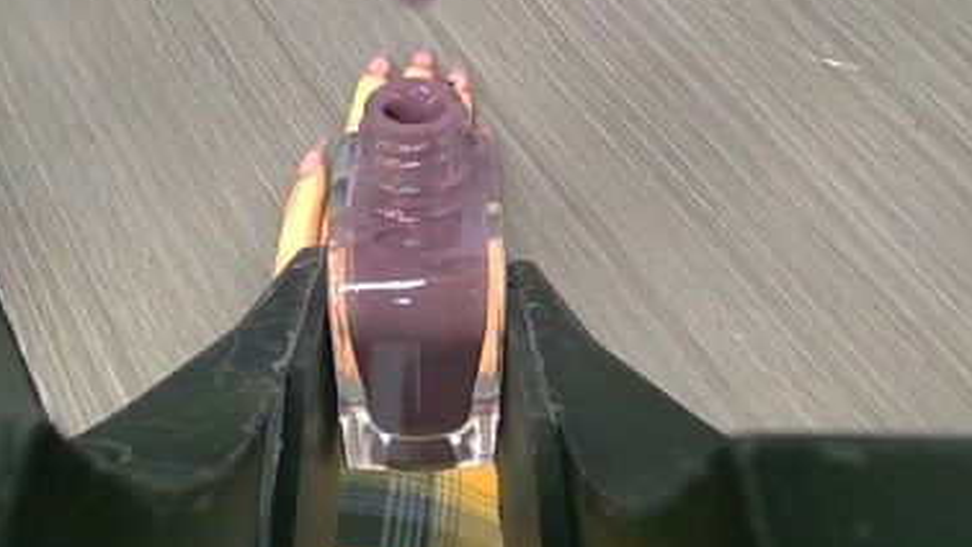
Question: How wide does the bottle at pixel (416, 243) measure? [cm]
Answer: 1.9

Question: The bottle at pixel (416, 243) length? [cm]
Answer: 4.7

